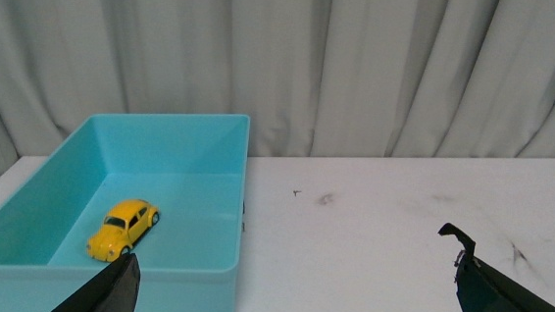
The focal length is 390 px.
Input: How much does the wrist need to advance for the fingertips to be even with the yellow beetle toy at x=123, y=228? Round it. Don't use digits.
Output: twenty-eight centimetres
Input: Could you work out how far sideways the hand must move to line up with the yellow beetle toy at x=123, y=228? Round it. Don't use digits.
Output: sixteen centimetres left
